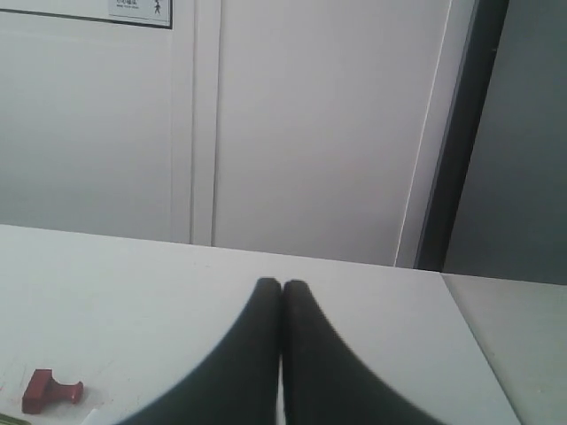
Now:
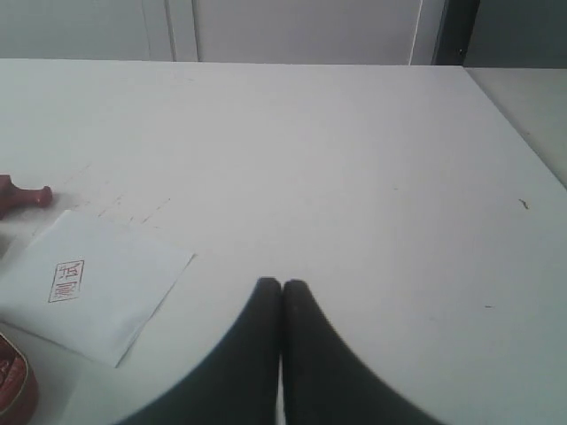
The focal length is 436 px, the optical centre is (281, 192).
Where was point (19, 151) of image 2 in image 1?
[56, 337]
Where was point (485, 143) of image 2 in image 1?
[454, 363]
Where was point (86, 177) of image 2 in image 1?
[112, 371]
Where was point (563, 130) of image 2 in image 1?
[522, 352]
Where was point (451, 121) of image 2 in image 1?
[426, 335]
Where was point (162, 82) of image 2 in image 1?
[183, 268]
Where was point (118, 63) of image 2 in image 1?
[147, 242]
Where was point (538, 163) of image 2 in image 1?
[497, 390]
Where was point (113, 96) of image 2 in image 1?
[141, 281]
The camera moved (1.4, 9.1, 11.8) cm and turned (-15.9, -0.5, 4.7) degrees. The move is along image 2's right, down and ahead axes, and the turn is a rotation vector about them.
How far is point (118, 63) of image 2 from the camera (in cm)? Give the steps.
Match in image 1: (147, 242)
Lens distortion: small
Corrected for the turn = (147, 242) rotated by (15.9, 0.5, -4.7) degrees = (150, 131)
Parallax in y = 131 − 63 = 68 px
Pixels from centre = 131 − 192 = -61 px
Depth = (focal length × move down − pixels from centre × move ahead) ÷ parallax = (436 × 9.1 − (-61) × 11.8) ÷ 68 = (3967.6 − (-719.8)) ÷ 68 = 4687.4 ÷ 68 = 68.9 cm
